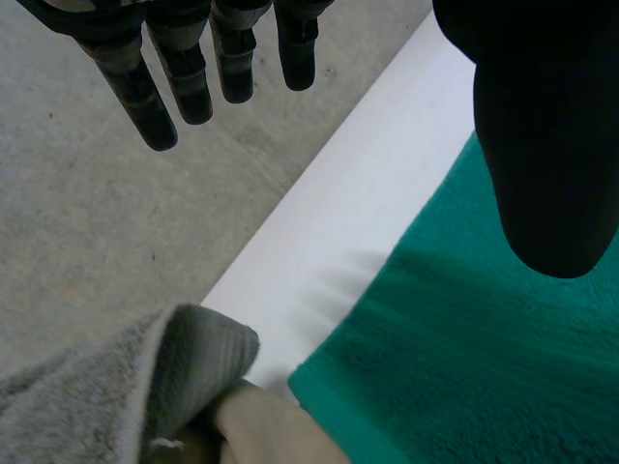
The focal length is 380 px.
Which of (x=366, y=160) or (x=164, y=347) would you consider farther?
(x=366, y=160)

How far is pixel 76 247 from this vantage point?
1.711 ft

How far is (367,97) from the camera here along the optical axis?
2.193ft

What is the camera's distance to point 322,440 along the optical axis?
169 millimetres

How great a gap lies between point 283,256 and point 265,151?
0.736ft

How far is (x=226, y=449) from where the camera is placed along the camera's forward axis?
6.65 inches

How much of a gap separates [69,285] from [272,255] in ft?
0.94

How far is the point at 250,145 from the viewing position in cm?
60.9

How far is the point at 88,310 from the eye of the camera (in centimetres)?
53.4

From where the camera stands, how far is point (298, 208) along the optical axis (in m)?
0.55

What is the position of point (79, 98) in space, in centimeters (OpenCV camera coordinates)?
(-31.1, -18.5, 50.7)

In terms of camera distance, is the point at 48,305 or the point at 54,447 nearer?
the point at 54,447

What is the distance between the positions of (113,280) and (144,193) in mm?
133

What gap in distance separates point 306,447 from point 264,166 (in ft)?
1.66

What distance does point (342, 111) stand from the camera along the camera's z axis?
0.67 m

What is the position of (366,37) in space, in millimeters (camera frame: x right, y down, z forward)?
(100, -356, 678)

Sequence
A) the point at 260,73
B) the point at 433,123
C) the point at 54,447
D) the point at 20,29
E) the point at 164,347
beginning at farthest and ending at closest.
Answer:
the point at 260,73 > the point at 20,29 > the point at 433,123 > the point at 164,347 > the point at 54,447

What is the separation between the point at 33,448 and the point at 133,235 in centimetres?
46.0

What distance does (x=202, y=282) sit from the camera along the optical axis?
23.52 inches

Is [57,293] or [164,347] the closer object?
[164,347]

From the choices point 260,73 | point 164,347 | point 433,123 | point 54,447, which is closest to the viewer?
point 54,447

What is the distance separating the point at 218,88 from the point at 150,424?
0.54 m

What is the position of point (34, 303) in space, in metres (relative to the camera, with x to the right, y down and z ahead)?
(-0.372, 0.091, 0.507)
